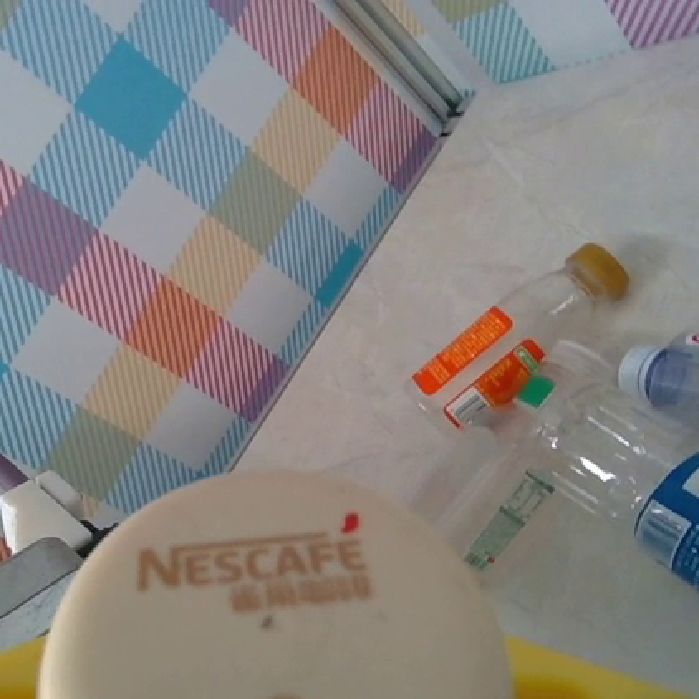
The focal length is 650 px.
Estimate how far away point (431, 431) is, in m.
0.518
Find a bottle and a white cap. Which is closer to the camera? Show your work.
Bottle: at (477, 373), depth ≈ 43.6 cm
White cap: at (274, 633), depth ≈ 5.5 cm
Comparison: 5.5 < 43.6
Closer to the camera: white cap
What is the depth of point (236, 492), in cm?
6.5
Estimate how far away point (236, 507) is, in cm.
6.4
